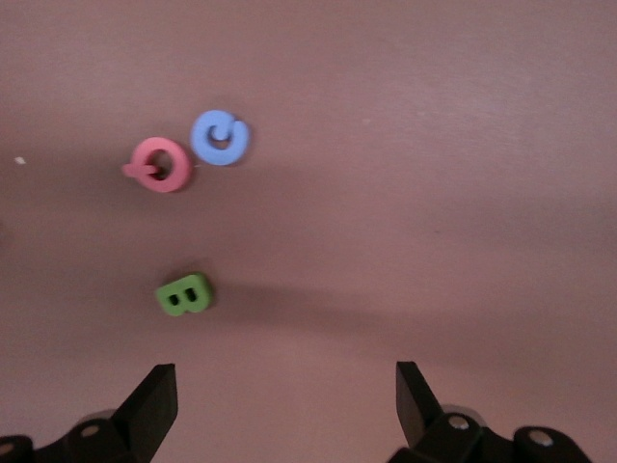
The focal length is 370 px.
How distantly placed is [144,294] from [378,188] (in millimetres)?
169

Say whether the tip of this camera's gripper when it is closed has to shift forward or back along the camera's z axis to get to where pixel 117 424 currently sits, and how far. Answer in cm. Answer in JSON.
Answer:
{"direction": "back", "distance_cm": 5.3}

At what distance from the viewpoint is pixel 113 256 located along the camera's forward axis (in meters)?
0.243

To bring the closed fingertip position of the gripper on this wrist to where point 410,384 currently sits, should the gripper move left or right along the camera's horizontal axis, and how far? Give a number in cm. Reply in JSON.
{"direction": "right", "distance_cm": 4.5}

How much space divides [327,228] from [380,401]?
0.131 meters

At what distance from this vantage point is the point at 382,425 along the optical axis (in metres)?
0.267

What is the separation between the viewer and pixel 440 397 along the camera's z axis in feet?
0.856

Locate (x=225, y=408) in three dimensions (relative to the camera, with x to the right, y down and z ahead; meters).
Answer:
(-0.061, 0.126, 0.266)

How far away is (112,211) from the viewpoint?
236 mm

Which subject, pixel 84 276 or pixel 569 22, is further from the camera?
pixel 84 276

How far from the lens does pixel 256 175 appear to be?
0.751ft

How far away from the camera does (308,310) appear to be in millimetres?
248

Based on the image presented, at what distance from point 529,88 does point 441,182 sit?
0.073m

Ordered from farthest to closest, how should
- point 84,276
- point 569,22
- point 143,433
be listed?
point 84,276
point 569,22
point 143,433

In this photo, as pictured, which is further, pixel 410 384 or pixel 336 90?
pixel 336 90

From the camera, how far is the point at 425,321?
24.8 centimetres

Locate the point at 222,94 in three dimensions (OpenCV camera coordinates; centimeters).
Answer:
(-5.2, -8.2, 21.9)

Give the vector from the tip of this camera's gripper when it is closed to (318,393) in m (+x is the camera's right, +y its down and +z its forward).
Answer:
(0.016, 0.053, 0.098)

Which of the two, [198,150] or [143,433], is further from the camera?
[198,150]

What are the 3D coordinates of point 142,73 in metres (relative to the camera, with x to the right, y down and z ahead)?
(-0.099, -0.093, 0.217)

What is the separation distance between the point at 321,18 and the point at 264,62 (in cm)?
4.0

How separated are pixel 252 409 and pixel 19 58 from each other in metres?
0.267

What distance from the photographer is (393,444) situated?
0.886 ft

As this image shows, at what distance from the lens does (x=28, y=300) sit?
9.88 inches

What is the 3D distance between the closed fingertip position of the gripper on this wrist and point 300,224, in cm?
9.7

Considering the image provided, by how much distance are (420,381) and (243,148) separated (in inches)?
6.14

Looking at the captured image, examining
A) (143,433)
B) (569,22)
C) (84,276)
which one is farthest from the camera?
(84,276)
